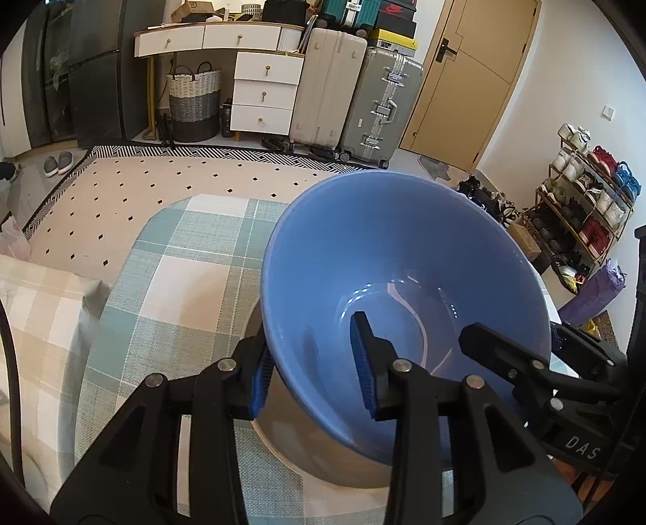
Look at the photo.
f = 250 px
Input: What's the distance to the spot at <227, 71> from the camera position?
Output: About 142 cm.
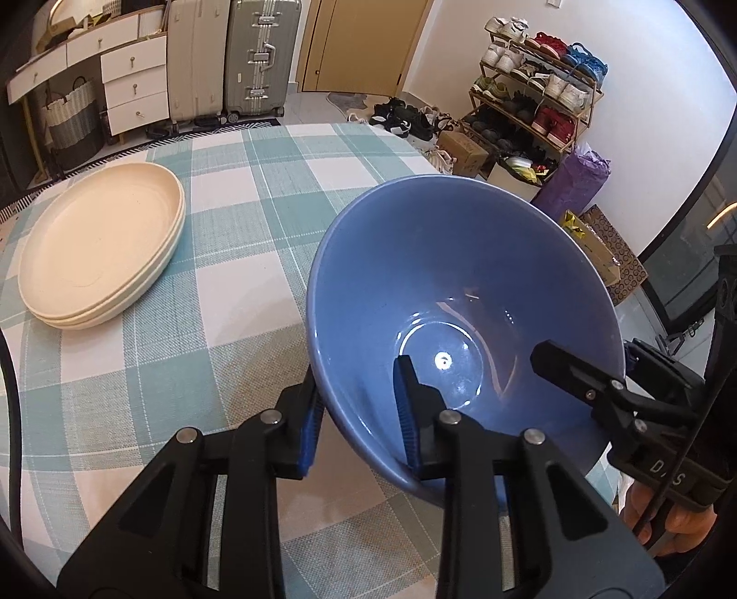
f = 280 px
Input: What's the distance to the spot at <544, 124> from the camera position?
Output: About 141 cm.
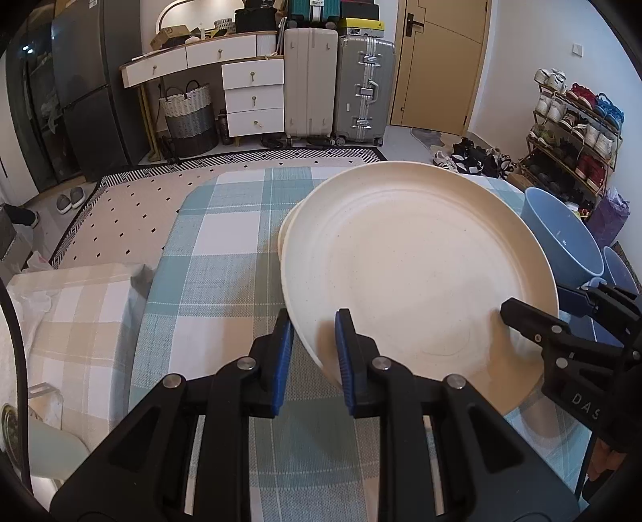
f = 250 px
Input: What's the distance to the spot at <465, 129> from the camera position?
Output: About 248 cm.
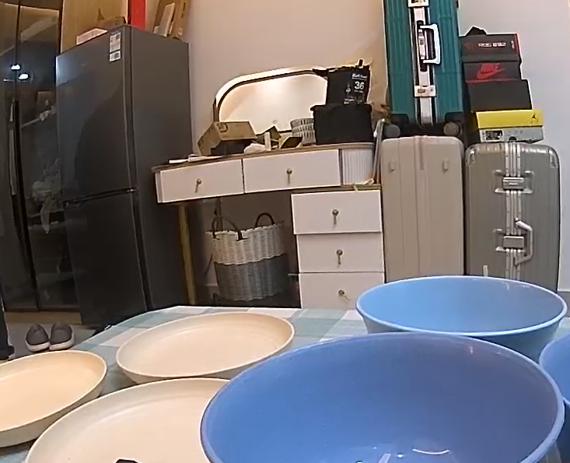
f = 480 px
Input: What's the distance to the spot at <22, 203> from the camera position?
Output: About 287 cm.
